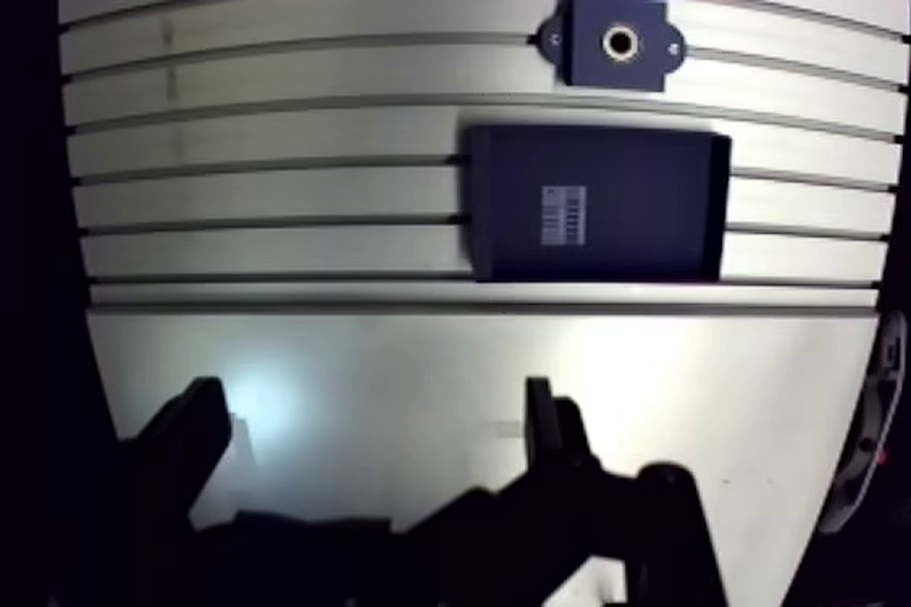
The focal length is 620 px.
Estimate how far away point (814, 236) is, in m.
0.518
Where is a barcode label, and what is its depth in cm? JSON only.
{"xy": [562, 197], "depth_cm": 49.7}
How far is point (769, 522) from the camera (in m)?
0.632
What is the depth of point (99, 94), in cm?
45.5
